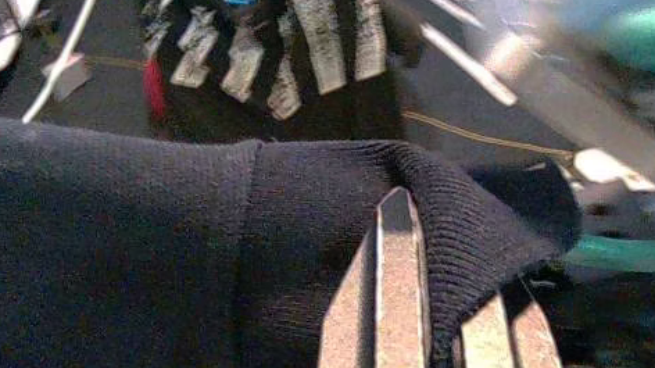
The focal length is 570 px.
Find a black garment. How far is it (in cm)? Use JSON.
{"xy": [131, 290], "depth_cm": 10.5}
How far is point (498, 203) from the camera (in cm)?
9.5
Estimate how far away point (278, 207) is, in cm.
10.4
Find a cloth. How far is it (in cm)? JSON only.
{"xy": [300, 54], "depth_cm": 69.7}
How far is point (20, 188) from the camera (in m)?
0.106
